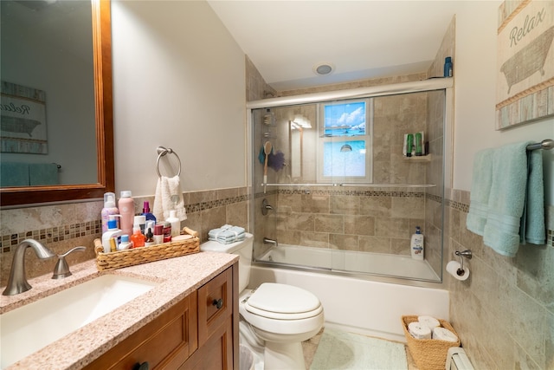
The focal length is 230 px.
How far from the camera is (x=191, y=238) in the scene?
1.10 m

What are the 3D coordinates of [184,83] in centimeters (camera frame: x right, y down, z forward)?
(-57, -63, 143)

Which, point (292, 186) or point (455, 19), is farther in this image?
point (292, 186)

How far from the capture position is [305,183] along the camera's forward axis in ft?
8.22

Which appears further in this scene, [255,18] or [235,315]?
[255,18]

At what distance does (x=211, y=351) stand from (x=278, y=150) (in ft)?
6.23

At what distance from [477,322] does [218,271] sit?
4.65ft

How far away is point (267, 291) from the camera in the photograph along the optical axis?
4.96 ft

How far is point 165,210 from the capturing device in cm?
120

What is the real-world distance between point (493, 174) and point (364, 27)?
145cm

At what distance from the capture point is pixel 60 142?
856mm

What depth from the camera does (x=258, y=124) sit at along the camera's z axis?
2.27 meters

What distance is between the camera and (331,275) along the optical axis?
190 cm

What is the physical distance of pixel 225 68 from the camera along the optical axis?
184cm

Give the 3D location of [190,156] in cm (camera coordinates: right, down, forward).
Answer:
(-55, -18, 147)

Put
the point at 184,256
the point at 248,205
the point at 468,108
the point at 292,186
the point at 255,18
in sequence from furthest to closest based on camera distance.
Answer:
the point at 292,186 > the point at 248,205 > the point at 255,18 > the point at 468,108 > the point at 184,256

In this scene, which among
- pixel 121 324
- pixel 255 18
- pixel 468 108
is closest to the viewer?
pixel 121 324

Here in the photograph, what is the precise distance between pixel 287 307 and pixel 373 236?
1.44 metres

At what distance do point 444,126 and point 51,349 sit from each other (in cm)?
226

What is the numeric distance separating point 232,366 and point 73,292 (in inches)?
27.1

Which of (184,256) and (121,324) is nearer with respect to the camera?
(121,324)

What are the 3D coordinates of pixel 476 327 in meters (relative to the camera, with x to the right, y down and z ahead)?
(1.09, 0.77, 1.25)

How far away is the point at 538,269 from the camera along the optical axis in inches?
31.6
